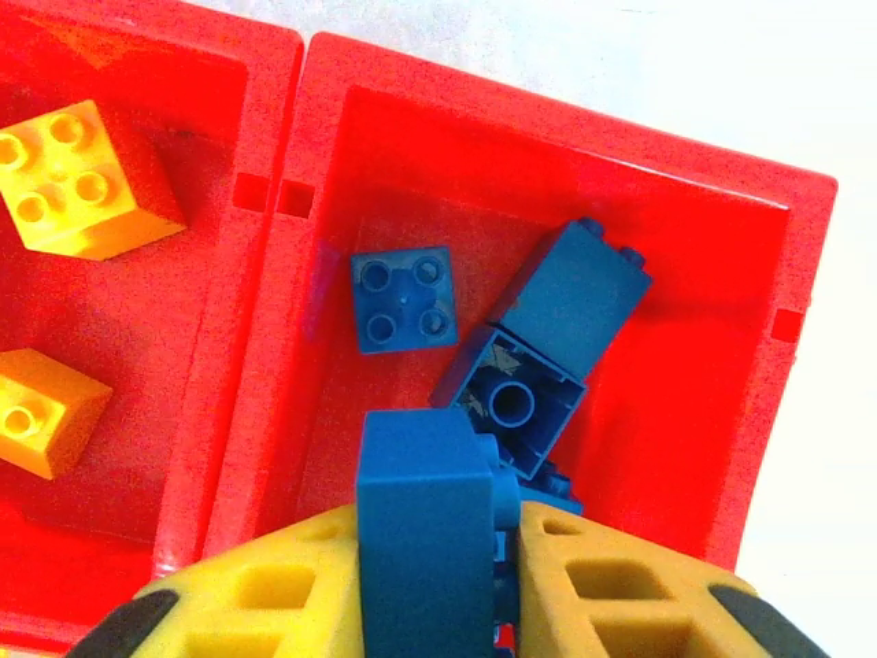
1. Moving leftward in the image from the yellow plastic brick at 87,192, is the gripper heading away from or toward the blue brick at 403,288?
Away from
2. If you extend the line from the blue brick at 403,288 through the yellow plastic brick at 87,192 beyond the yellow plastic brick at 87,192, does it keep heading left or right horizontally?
Left
